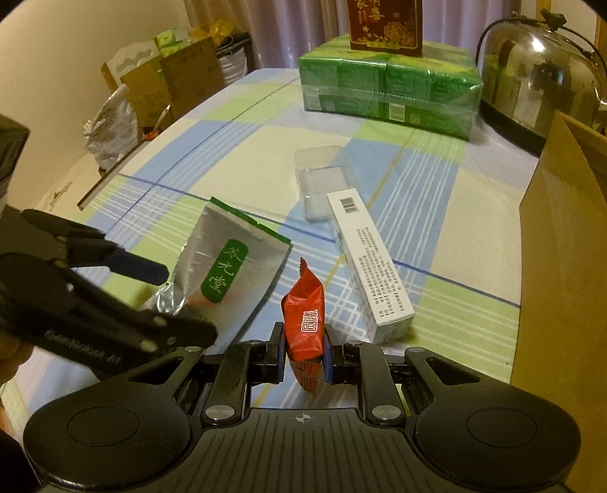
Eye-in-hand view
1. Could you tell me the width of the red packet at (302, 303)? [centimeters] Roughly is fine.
2 cm
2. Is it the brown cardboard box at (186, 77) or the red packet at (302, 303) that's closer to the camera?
the red packet
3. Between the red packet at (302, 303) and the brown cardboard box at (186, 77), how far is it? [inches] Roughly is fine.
48 in
